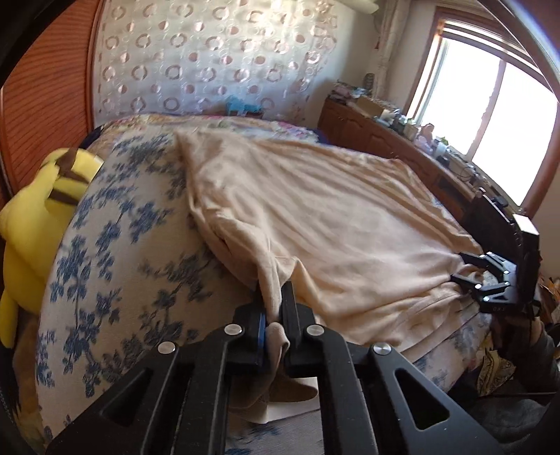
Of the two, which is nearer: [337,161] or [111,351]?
[111,351]

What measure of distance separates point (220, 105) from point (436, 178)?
1.866m

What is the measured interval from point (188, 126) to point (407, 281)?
1200mm

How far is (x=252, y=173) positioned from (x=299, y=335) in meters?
0.215

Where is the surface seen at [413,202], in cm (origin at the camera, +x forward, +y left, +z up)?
(31.8, -24.3, 5.6)

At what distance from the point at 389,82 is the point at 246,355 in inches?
97.83

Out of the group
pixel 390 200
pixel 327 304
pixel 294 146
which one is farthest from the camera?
pixel 294 146

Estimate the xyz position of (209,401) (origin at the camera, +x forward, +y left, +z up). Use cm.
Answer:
(4.4, 1.7, -4.5)

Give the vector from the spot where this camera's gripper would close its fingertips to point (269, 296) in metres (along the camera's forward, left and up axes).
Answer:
(-0.031, 0.002, 0.005)

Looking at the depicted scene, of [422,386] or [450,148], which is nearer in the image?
[422,386]

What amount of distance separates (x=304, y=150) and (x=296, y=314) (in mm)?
327

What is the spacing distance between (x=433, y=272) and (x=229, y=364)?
0.251m

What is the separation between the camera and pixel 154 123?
37.65 inches

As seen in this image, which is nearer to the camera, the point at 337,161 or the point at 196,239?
the point at 196,239

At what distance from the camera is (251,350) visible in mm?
71

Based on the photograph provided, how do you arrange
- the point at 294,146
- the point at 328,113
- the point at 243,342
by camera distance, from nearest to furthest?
the point at 243,342, the point at 294,146, the point at 328,113

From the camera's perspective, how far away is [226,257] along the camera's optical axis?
0.154 meters

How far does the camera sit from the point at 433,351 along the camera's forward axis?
0.140 metres

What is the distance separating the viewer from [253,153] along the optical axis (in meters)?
0.291

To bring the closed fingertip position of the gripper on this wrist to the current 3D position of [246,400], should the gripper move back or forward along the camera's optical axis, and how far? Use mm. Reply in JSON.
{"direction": "back", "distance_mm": 46}

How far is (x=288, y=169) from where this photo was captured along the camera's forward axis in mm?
284

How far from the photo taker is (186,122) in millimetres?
1039

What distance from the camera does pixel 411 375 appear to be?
4.8 centimetres

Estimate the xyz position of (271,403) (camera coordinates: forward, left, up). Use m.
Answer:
(0.099, 0.002, -0.099)

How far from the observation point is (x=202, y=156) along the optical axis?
245mm

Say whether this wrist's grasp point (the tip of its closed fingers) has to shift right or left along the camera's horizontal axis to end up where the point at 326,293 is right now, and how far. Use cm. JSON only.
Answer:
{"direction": "right", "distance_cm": 4.1}

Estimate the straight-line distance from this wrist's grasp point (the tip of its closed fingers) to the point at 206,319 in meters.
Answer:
0.050
